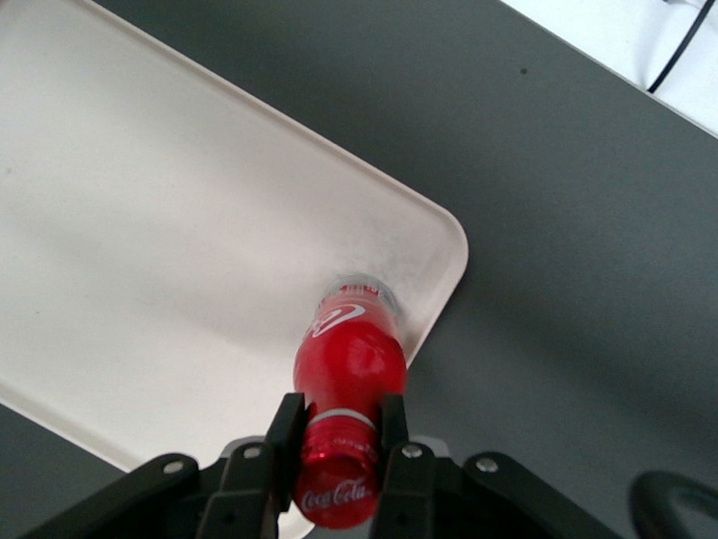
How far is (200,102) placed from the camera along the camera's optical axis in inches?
11.94

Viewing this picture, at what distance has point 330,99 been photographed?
1.005 ft

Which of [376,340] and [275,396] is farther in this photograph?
[275,396]

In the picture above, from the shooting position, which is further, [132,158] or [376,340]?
[132,158]

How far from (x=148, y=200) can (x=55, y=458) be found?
0.20 m

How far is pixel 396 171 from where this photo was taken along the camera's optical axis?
0.31 m

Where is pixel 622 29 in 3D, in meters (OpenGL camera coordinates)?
(0.189, 0.177, -0.315)

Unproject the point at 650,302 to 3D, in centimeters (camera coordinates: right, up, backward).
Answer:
(21.0, -2.4, -31.6)

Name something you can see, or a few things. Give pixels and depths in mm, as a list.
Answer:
- tray [158,236]: 304 mm
- coke bottle [349,359]: 165 mm

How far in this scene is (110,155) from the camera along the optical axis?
0.992 ft

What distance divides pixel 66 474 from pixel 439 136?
14.19 inches

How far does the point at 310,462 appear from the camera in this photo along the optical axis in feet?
0.39

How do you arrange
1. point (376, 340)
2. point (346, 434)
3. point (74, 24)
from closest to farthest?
point (346, 434) → point (376, 340) → point (74, 24)

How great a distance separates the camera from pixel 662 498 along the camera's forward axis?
314 mm

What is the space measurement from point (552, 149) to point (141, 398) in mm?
344

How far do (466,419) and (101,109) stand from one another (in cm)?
34.1

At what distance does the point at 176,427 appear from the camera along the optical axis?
30.7 centimetres

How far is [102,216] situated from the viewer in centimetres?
30.3
